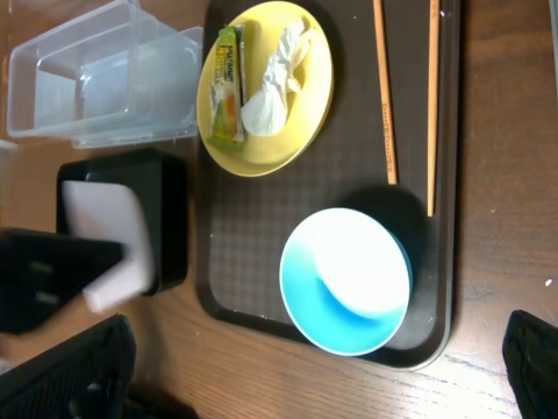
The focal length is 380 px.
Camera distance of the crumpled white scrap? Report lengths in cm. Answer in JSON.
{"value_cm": 37}
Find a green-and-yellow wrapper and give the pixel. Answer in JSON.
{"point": [228, 80]}
